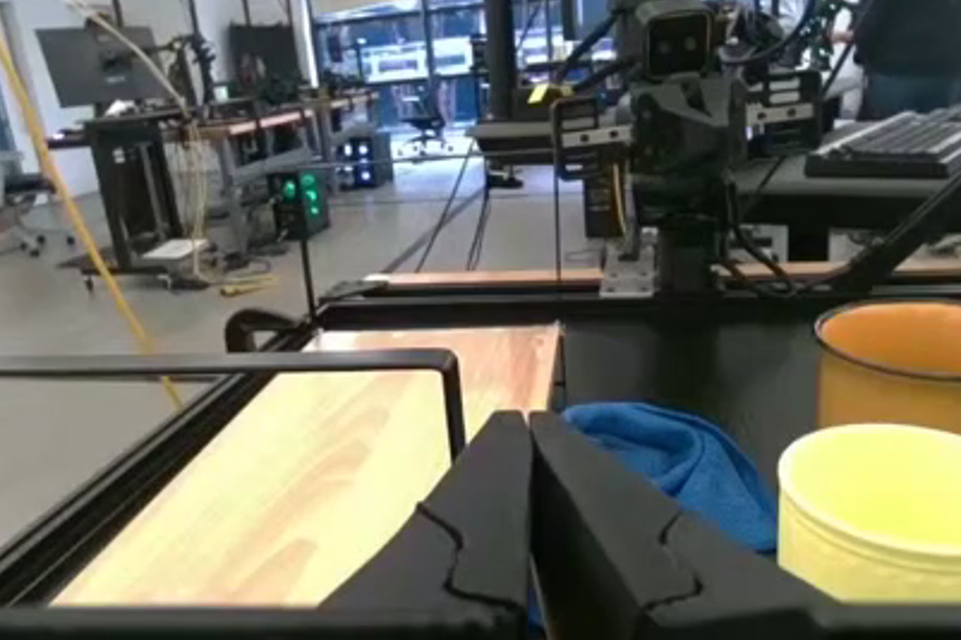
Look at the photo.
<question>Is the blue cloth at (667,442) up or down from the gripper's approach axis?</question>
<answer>To aim directly at the blue cloth at (667,442), the end effector must shift, in its own frame, down.</answer>
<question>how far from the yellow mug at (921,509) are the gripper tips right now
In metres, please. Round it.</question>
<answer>Distance is 0.26 metres.</answer>
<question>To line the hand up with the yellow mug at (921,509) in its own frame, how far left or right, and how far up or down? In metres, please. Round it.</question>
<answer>The gripper should go 0.17 metres right and 0.12 metres down.</answer>
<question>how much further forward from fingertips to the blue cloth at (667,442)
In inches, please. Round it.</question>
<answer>About 12 inches, forward only.</answer>
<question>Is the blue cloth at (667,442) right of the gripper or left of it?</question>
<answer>It's right for the blue cloth at (667,442).</answer>
